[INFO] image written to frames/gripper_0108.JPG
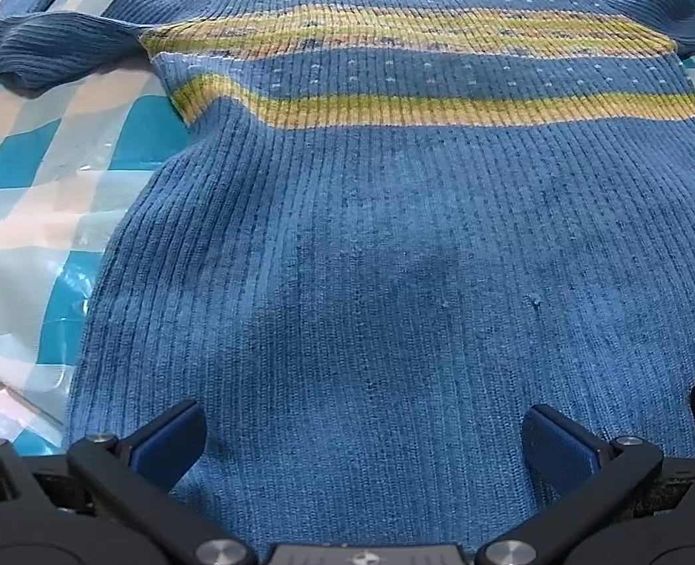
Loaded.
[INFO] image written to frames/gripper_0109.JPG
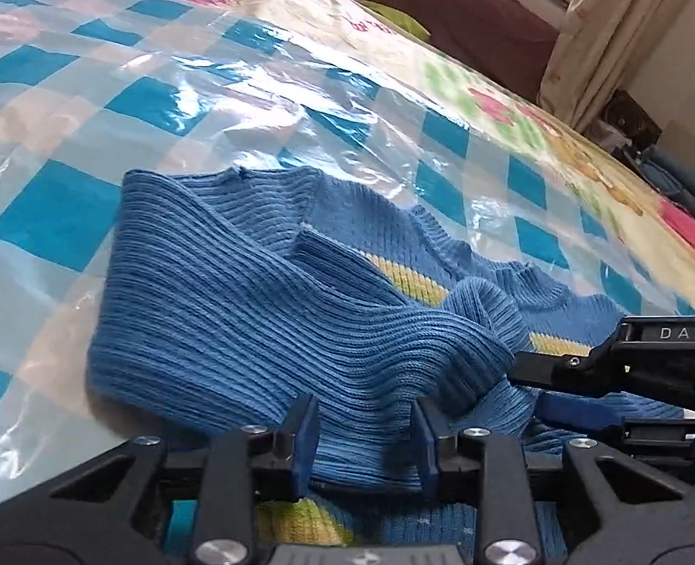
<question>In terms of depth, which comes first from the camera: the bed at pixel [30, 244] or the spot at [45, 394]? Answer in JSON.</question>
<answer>{"estimate": "spot at [45, 394]"}</answer>
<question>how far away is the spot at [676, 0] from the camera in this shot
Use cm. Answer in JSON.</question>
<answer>{"estimate_cm": 166.1}</answer>
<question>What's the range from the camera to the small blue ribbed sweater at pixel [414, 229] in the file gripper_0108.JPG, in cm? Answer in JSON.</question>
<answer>{"estimate_cm": 19.6}</answer>
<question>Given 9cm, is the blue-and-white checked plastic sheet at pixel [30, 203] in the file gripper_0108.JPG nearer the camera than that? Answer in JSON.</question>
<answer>{"estimate": false}</answer>
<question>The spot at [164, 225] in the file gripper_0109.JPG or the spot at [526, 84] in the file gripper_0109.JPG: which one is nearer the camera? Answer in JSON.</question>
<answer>{"estimate": "spot at [164, 225] in the file gripper_0109.JPG"}</answer>
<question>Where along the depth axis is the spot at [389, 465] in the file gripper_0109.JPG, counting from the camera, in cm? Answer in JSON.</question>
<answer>{"estimate_cm": 15.9}</answer>
